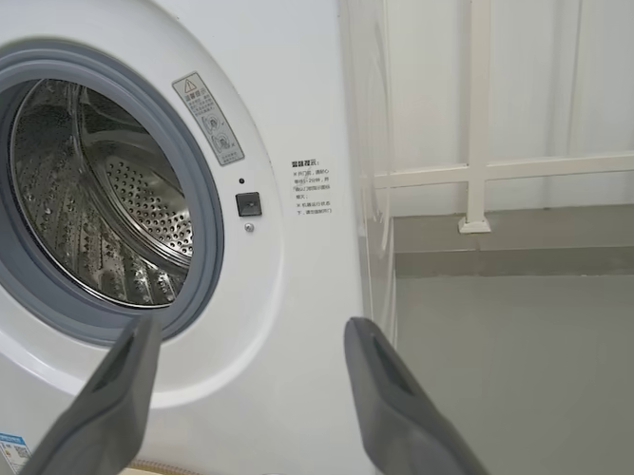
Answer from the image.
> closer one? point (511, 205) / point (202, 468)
point (202, 468)
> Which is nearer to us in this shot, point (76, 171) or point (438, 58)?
point (76, 171)
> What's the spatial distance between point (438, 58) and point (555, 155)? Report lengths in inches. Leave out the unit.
13.5
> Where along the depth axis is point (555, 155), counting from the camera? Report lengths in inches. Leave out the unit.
45.3
